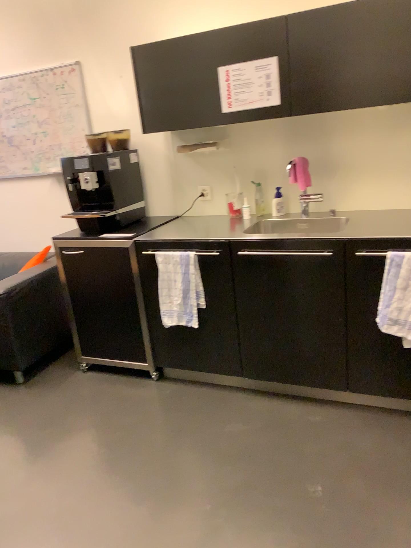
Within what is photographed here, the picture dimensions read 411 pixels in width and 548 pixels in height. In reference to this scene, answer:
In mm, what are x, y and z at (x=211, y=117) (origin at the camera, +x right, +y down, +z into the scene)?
(38, -783, 2365)

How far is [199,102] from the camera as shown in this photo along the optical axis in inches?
93.3

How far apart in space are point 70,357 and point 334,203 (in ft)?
6.72

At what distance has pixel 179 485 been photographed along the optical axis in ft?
6.25

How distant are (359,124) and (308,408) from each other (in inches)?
59.8

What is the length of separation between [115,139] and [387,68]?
64.1 inches

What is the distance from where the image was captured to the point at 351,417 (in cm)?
224

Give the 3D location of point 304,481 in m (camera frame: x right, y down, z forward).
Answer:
(0.41, 0.87, 1.86)

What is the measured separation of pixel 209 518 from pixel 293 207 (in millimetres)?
1689

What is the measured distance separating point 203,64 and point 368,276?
1.32 metres

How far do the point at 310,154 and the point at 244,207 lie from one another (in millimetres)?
501

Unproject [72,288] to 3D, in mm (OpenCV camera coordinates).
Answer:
(-814, 130, 2805)

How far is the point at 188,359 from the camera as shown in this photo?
8.57 feet

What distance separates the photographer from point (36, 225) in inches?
139

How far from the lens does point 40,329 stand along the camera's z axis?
295cm

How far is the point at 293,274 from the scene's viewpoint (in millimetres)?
2189

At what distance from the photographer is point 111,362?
2.85 metres

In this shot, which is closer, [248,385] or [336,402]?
[336,402]

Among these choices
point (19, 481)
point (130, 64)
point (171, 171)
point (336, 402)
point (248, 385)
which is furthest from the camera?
point (171, 171)

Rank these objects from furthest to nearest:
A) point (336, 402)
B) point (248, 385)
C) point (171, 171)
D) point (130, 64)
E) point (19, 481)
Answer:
point (171, 171) > point (130, 64) > point (248, 385) > point (336, 402) > point (19, 481)

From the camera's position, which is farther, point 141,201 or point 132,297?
point 141,201

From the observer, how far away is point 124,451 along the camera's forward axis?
215cm

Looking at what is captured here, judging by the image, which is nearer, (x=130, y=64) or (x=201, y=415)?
(x=201, y=415)
